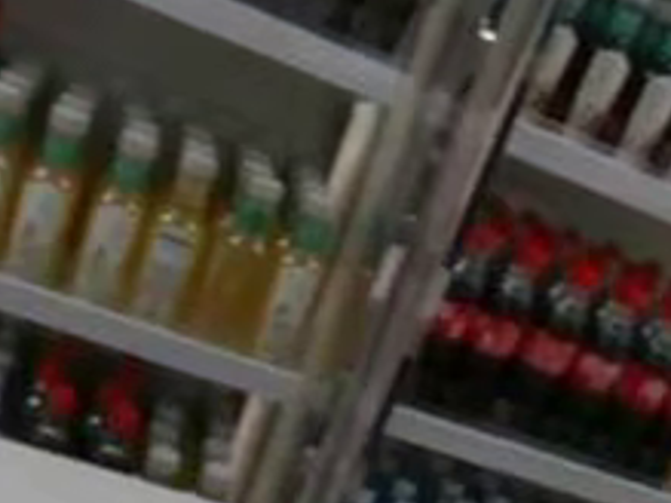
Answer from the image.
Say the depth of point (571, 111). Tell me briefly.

Somewhere near 122.8 cm.

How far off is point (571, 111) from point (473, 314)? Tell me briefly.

Close to 26.3 cm.

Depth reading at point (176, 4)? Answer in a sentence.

It's about 108.3 cm away.

